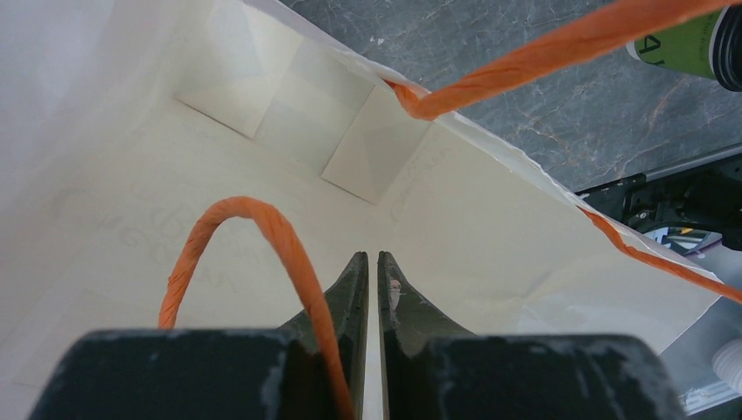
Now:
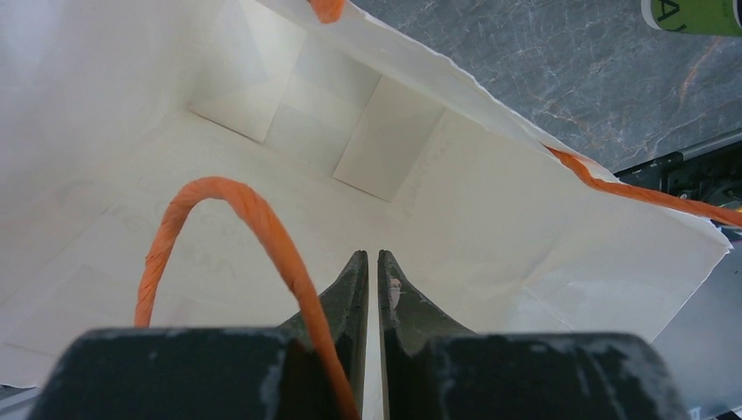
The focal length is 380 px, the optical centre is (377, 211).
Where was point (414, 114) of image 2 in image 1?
[406, 120]
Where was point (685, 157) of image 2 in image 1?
[648, 178]
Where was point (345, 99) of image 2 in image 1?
[339, 100]
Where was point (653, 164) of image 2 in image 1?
[620, 183]
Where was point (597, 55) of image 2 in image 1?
[581, 78]
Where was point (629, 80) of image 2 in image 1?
[608, 104]
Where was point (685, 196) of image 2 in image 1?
[644, 215]
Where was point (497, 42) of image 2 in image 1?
[492, 57]
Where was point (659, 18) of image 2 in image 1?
[640, 51]
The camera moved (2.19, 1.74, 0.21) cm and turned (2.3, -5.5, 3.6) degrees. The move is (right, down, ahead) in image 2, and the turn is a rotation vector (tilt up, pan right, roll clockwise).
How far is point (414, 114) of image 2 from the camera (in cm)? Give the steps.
In image 1: (406, 120)
Lens distortion: small
Without the rotation = (406, 120) rotated by (-2.3, 5.5, -3.6) degrees = (437, 132)
Parallax in x = 437 - 414 = 23 px
Pixels from centre = 437 - 377 = 60 px
Depth = (focal length * move right - pixels from centre * move ahead) / parallax = (380 * 2.19 - 60 * 0.21) / 23 = (832.2 - 12.6) / 23 = 819.6 / 23 = 35.6 cm
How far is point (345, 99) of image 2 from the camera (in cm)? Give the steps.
In image 1: (339, 100)
Lens distortion: small
Without the rotation = (339, 100) rotated by (-2.3, 5.5, -3.6) degrees = (369, 118)
Parallax in x = 369 - 345 = 24 px
Pixels from centre = 369 - 377 = -8 px
Depth = (focal length * move right - pixels from centre * move ahead) / parallax = (380 * 2.19 - (-8) * 0.21) / 24 = (832.2 - (-1.68)) / 24 = 833.88 / 24 = 34.7 cm
